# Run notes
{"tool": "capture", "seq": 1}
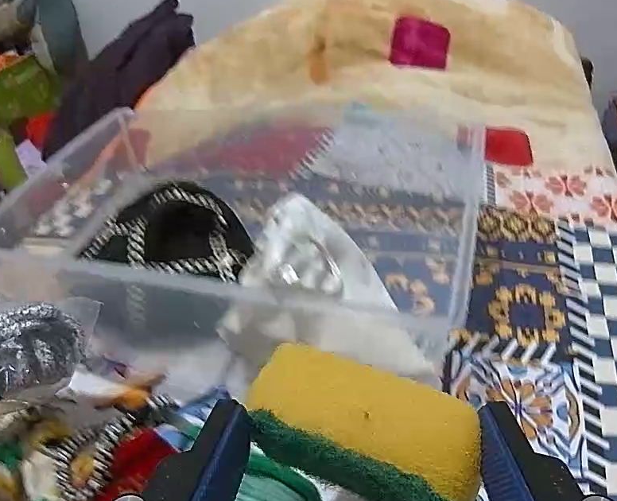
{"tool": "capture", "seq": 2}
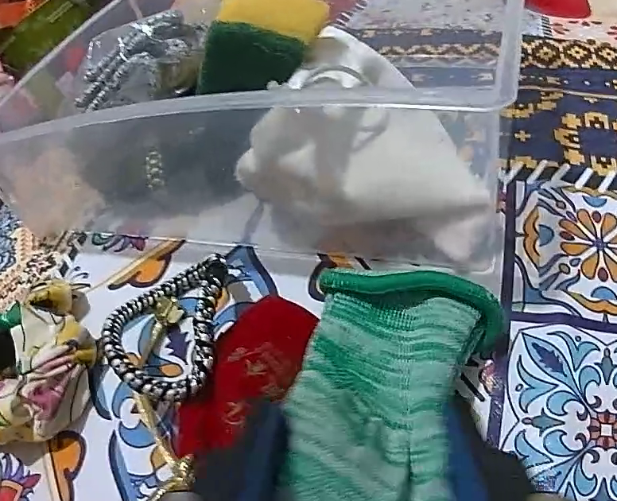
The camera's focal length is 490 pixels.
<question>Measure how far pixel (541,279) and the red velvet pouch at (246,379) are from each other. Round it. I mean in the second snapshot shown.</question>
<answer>roughly 10cm</answer>
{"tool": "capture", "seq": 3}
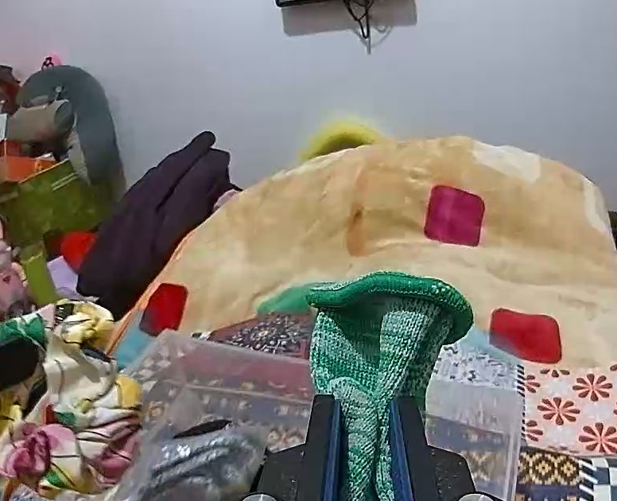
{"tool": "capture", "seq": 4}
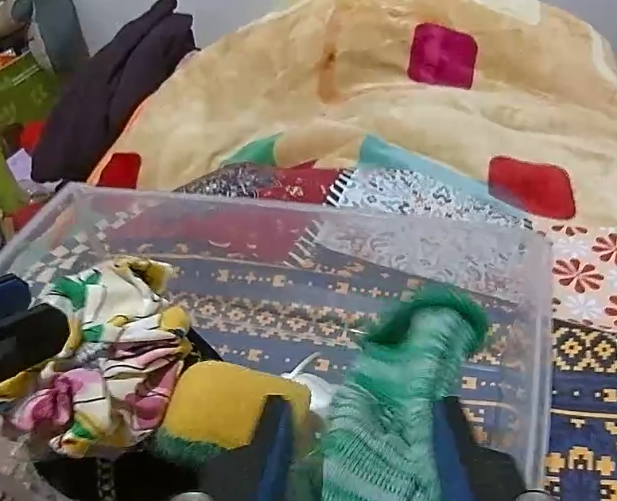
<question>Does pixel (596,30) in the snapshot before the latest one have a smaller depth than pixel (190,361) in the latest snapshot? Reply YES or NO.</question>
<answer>NO</answer>
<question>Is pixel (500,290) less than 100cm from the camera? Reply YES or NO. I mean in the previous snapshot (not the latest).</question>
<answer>YES</answer>
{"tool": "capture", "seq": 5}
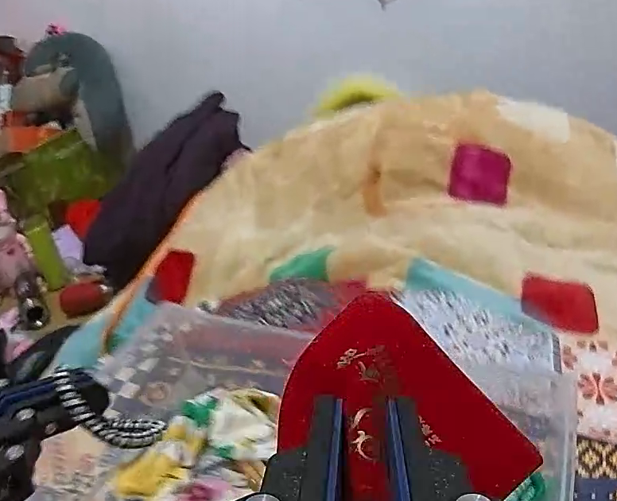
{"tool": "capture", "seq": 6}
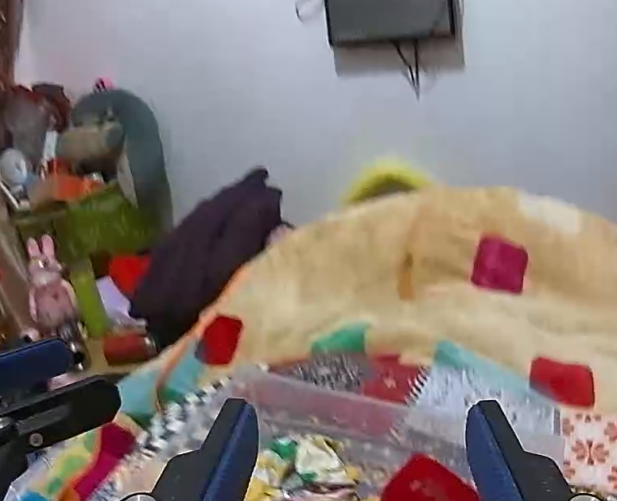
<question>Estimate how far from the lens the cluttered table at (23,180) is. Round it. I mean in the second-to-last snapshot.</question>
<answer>roughly 147cm</answer>
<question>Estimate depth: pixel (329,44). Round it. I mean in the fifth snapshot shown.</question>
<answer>roughly 145cm</answer>
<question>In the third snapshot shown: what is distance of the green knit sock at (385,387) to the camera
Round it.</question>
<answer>roughly 12cm</answer>
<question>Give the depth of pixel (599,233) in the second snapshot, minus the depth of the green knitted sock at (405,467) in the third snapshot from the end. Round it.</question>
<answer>5cm</answer>
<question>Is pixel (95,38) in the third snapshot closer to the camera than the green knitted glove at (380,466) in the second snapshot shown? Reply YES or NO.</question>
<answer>NO</answer>
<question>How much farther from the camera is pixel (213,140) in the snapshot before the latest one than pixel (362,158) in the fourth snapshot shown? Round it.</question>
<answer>52cm</answer>
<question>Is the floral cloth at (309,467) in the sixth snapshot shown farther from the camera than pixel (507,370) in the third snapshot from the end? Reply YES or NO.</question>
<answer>YES</answer>
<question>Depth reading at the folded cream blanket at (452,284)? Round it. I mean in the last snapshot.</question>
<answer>roughly 74cm</answer>
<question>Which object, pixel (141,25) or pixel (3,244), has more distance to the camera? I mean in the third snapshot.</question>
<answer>pixel (141,25)</answer>
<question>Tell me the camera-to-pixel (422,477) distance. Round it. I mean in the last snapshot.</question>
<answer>roughly 24cm</answer>
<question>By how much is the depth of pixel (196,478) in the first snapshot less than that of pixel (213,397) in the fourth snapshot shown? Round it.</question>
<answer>5cm</answer>
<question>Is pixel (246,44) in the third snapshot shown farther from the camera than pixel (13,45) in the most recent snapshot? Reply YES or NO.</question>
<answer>NO</answer>
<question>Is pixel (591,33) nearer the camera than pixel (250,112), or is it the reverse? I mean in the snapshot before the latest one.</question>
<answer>pixel (591,33)</answer>
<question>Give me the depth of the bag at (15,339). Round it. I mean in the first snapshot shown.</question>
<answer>roughly 17cm</answer>
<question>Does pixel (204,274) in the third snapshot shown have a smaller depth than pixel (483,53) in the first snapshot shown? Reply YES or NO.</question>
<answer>NO</answer>
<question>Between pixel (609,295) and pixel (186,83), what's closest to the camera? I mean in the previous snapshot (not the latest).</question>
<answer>pixel (609,295)</answer>
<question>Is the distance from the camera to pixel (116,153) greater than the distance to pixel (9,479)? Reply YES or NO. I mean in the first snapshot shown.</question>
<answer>YES</answer>
